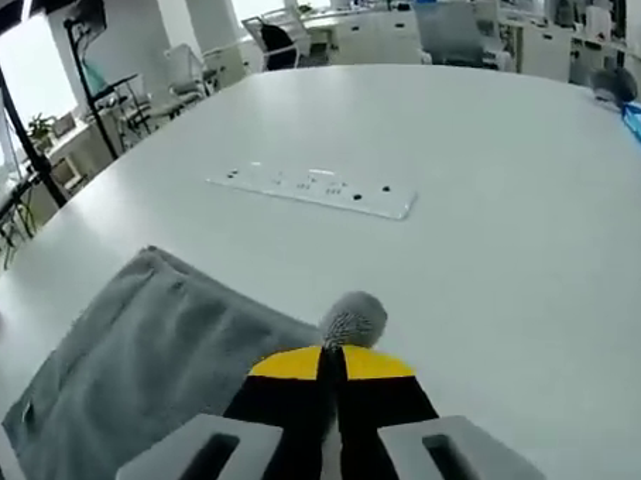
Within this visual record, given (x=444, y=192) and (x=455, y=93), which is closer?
(x=444, y=192)

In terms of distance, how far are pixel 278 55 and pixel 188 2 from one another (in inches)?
94.19

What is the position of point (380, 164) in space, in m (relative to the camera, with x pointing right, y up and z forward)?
(0.076, 0.095, 0.362)

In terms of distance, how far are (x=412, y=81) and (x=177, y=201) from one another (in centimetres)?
54.9

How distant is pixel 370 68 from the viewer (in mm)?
713

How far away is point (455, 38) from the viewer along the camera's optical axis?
155.4 centimetres

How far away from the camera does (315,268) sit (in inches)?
10.51

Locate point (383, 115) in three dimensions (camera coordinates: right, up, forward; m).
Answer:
(0.108, 0.213, 0.471)

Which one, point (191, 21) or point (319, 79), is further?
point (191, 21)

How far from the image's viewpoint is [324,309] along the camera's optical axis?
235mm

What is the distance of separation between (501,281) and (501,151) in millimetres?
216

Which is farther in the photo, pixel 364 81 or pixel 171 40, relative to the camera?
pixel 171 40

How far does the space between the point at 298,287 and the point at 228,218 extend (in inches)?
5.77

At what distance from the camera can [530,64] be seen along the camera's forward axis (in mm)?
1543

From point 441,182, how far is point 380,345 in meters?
0.201

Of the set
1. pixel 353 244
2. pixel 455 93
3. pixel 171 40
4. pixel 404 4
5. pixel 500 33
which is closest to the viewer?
pixel 353 244

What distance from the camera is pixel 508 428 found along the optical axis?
13.4 centimetres

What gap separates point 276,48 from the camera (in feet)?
6.657

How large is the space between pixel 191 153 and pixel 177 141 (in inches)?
4.66

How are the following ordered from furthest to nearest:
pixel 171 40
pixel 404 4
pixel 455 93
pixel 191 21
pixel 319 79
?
pixel 404 4, pixel 171 40, pixel 191 21, pixel 319 79, pixel 455 93

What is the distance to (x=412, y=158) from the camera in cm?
35.8

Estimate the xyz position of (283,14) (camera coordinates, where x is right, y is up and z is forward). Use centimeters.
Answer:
(-35.2, 202.8, 212.1)

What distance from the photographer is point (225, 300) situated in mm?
259
